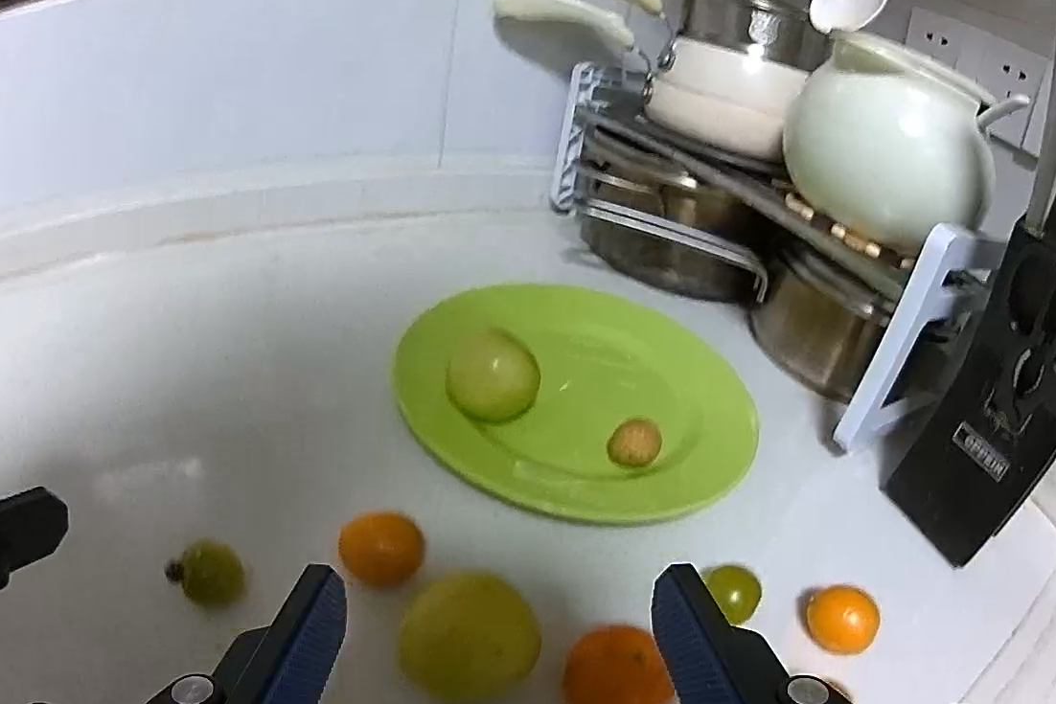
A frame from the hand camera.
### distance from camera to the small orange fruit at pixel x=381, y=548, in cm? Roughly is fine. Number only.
23

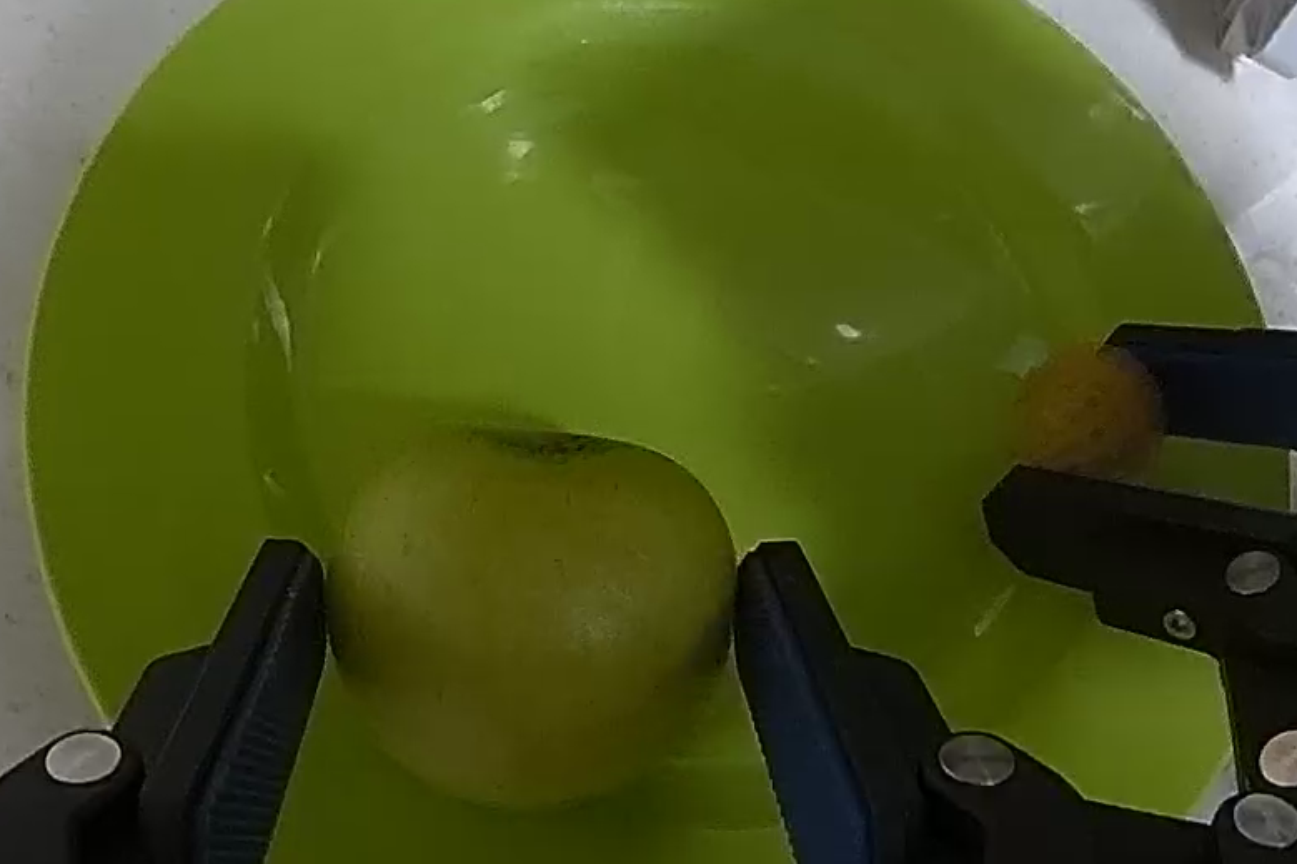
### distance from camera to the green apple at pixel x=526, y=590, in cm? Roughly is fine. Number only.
10

